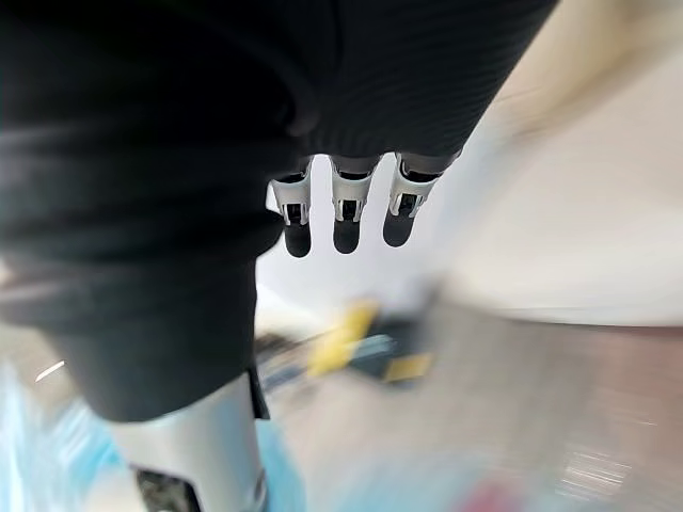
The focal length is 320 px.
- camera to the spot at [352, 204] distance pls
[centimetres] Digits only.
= 15.6
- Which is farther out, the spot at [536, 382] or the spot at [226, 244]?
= spot at [536, 382]
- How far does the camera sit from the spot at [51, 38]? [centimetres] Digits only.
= 3.6
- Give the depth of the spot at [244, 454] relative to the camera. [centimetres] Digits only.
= 7.7
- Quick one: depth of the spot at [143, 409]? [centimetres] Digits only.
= 6.1
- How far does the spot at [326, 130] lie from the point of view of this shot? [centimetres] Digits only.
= 6.7
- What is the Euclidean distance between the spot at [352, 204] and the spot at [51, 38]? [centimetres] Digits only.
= 12.7
